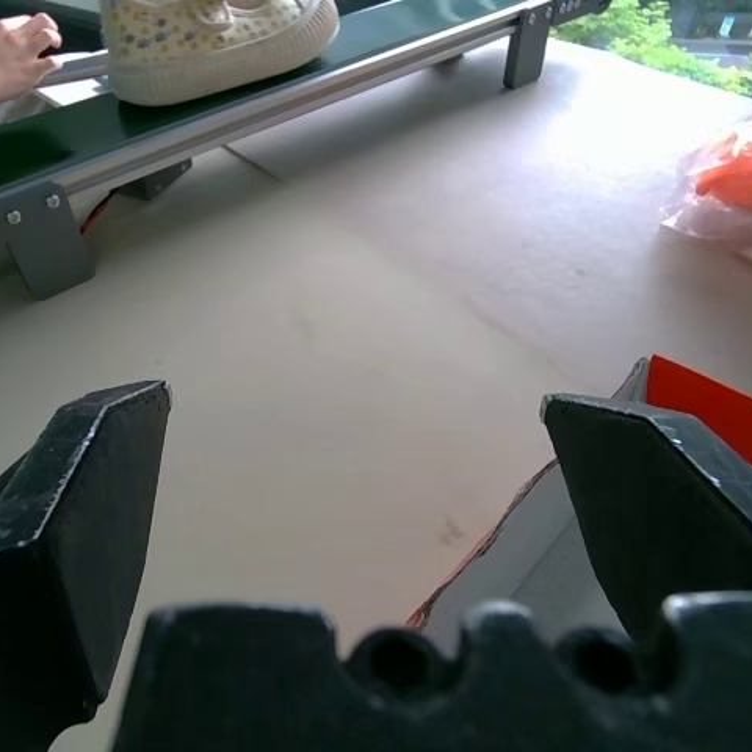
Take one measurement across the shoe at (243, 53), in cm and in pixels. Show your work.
Physical size ≈ 12.4 cm
Edges: (110, 53), (320, 53)
Size in the image = 320 − 110 = 210 px
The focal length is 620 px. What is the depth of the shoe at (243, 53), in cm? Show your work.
Distance from the camera = focal length × physical size / size in the image = 620 × 12.4 / 210 = 36.6 cm
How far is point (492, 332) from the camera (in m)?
0.32
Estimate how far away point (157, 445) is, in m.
0.10
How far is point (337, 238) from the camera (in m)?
0.39
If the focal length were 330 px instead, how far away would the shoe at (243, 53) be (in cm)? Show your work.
Distance from the camera = focal length × physical size / size in the image = 330 × 12.4 / 210 = 19.5 cm
